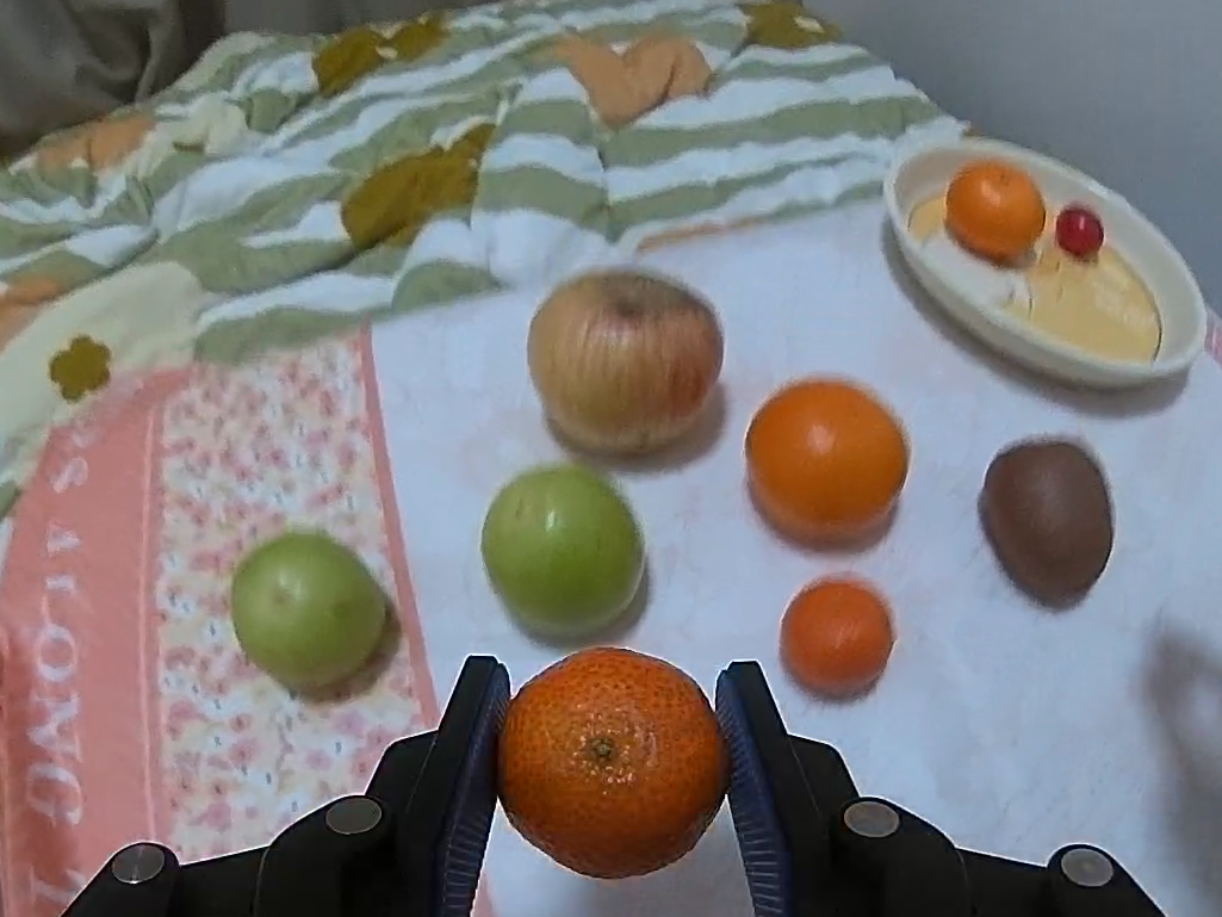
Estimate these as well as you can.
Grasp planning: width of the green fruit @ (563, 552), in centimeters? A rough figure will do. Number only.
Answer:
5
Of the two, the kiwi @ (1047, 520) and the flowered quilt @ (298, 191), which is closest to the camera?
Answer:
kiwi
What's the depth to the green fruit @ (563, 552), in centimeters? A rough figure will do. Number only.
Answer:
22
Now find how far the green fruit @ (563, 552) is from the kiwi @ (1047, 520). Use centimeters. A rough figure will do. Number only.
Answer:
17
